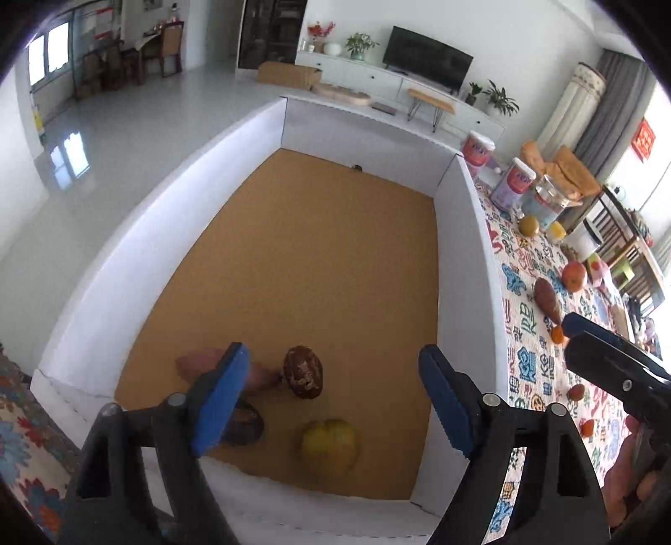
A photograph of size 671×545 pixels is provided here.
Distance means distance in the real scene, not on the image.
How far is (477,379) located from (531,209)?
0.52 metres

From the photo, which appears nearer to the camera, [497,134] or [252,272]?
[252,272]

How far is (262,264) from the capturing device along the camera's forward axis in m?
0.27

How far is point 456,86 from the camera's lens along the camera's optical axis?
195.7 centimetres

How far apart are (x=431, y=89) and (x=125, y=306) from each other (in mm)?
2928

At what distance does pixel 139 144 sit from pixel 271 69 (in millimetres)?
1622

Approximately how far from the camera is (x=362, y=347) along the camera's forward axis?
0.24 m

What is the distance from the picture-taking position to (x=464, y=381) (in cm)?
7.9

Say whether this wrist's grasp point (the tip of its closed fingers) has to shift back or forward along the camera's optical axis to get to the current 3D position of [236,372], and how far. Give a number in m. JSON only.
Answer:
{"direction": "back", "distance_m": 0.038}

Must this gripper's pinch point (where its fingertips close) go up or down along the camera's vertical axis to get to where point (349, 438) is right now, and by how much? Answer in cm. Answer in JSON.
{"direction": "down", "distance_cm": 8.0}

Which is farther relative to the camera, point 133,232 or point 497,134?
point 497,134

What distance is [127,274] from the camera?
0.516ft

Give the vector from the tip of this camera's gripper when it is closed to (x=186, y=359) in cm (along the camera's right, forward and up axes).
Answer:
(-11.4, 4.2, -3.0)

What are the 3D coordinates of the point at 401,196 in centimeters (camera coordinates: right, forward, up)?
(11.4, 39.9, 13.3)

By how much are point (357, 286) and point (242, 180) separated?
0.22 m

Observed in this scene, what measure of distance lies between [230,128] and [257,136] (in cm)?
6.1

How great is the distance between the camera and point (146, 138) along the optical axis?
133.4cm

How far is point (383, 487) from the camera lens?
16.9 centimetres

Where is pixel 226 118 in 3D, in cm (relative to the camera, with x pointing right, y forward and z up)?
(-81.4, 159.8, 122.6)

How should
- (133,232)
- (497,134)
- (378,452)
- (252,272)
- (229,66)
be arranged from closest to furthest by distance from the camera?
(133,232) < (378,452) < (252,272) < (497,134) < (229,66)

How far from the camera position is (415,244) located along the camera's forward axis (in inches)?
13.47

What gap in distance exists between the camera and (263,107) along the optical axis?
0.31 meters

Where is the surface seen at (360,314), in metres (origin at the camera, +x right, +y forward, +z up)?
(0.028, 0.265, -0.038)

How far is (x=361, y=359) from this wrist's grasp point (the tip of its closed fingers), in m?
0.12

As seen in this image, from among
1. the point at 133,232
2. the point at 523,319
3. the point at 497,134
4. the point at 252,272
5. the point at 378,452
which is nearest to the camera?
the point at 133,232

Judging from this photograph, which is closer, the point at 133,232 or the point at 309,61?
the point at 133,232

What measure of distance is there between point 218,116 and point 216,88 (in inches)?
34.73
